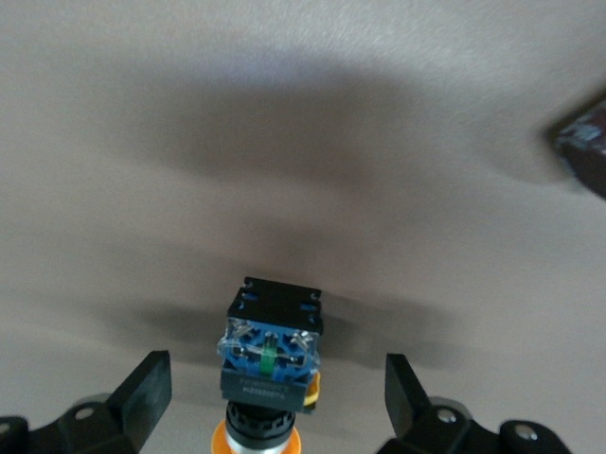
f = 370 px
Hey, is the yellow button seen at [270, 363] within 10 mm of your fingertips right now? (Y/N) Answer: N
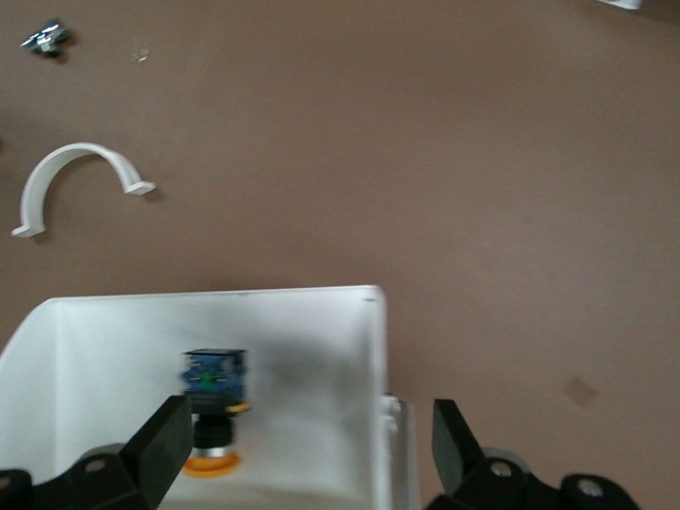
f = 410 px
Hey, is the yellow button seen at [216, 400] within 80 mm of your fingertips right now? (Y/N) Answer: N
